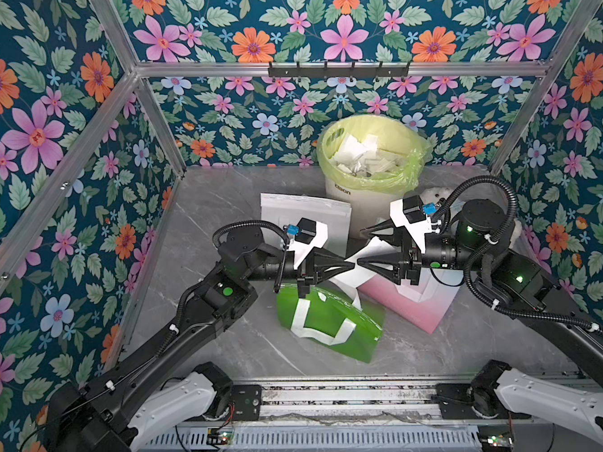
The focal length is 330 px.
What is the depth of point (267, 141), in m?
1.173
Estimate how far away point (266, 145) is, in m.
1.193
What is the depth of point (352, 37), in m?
0.890
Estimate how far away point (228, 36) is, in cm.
88.7
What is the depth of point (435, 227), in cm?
51.1
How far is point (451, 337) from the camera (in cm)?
85.4
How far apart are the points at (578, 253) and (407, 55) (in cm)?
71.7
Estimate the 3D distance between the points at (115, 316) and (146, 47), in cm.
74.5
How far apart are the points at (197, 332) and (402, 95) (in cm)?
87.8
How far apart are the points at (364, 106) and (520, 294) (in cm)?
75.6
